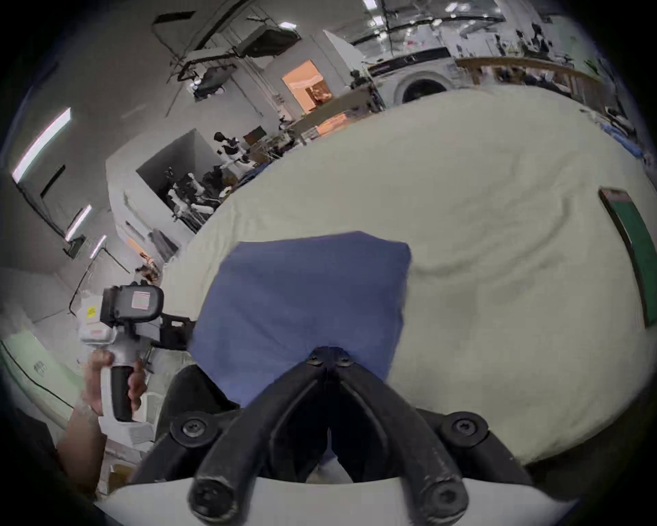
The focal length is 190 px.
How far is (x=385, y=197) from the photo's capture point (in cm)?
23.3

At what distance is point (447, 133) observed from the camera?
271 millimetres

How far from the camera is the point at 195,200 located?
2.630 m

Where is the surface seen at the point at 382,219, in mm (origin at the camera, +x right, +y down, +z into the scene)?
(60, -49, 209)

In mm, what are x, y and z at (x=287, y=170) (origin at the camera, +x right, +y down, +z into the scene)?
(-151, -340, 654)

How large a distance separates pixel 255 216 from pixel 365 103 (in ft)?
4.366

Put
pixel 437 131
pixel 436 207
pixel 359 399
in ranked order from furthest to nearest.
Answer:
1. pixel 437 131
2. pixel 436 207
3. pixel 359 399

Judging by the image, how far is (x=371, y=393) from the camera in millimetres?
64

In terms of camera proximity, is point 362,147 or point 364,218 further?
point 362,147

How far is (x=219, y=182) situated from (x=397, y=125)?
4611mm

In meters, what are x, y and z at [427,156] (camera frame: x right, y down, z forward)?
(0.155, -0.168, 0.250)

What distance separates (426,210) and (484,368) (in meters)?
0.157

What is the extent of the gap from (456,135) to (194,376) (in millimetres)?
629

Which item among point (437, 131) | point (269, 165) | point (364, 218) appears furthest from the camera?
point (269, 165)

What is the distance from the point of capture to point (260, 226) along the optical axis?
390 millimetres

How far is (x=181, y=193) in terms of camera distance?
2374 mm

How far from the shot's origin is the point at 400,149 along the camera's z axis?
12.20 inches

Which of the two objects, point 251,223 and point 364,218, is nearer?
point 364,218

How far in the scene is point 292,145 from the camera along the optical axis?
11.623 feet

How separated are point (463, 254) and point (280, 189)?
1.594ft

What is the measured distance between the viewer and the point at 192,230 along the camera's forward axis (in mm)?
3349

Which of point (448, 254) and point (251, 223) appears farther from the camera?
point (251, 223)

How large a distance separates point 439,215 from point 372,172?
165mm
